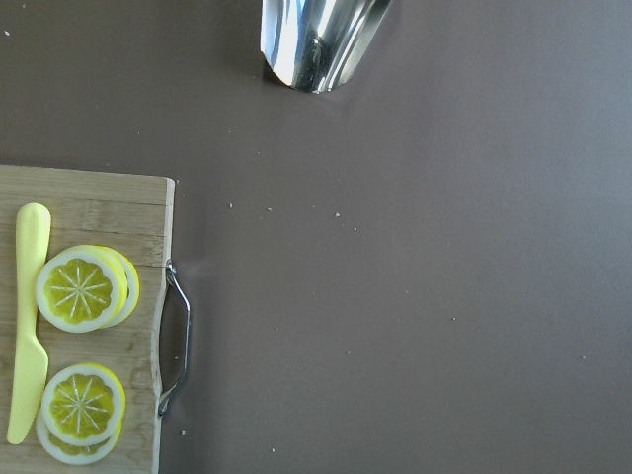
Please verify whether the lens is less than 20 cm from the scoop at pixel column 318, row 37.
nope
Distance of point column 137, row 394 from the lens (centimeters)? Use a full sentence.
From the viewpoint of this photo, point column 137, row 394 is 32.6 cm away.
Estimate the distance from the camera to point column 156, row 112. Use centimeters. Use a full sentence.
By my estimate, point column 156, row 112 is 33.7 cm from the camera.
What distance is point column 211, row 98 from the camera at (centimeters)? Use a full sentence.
Relative to the camera, point column 211, row 98 sits at a depth of 33.8 cm.
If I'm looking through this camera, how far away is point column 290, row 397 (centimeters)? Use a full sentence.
In this image, the depth of point column 290, row 397 is roughly 34.8 cm.
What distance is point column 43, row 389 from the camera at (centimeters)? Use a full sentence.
In this image, the depth of point column 43, row 389 is roughly 31.9 cm.
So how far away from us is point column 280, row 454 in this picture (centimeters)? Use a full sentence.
The distance from the camera to point column 280, row 454 is 34.9 cm.
